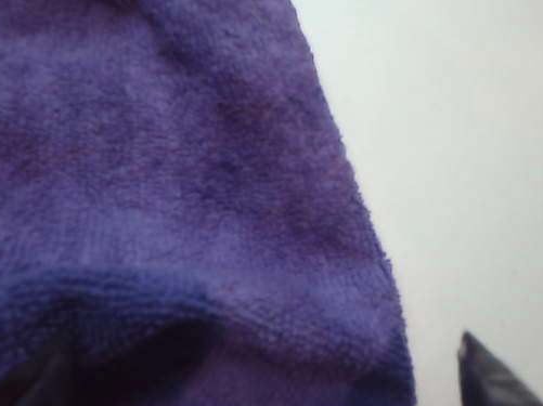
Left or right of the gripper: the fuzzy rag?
left
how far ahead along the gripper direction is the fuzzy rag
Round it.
about 3 cm
